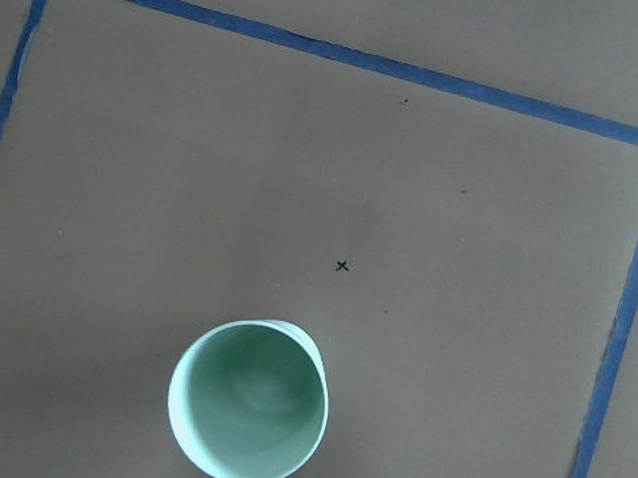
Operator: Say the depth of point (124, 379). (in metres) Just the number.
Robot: 0.385
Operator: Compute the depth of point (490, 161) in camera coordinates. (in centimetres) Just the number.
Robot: 36.6
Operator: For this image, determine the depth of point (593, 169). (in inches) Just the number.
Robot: 14.2
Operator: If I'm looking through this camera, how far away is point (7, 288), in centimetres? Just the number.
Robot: 39.3
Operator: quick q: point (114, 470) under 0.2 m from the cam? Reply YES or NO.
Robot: NO.
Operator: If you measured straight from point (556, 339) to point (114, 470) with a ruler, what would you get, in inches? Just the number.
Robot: 10.9
